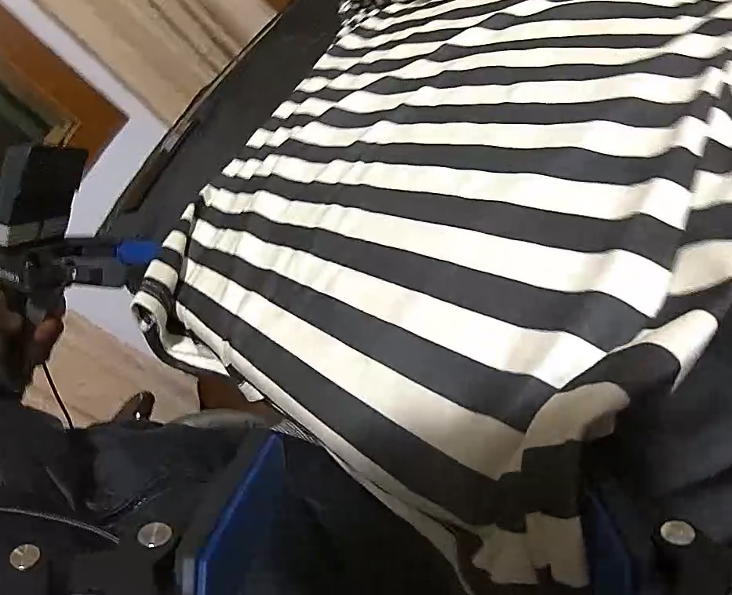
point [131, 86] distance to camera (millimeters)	1120
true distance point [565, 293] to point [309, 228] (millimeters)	155
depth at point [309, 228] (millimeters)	261
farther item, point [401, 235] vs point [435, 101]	point [435, 101]
